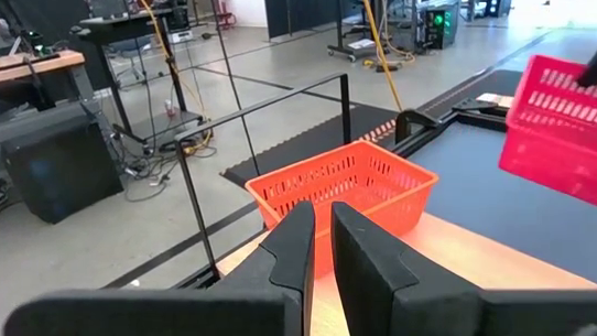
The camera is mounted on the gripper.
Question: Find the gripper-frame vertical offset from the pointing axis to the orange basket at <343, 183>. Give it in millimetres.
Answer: down by 109mm

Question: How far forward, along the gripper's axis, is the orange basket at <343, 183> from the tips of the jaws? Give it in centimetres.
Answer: about 27.7cm

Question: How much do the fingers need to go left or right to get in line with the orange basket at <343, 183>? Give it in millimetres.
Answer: right by 51mm

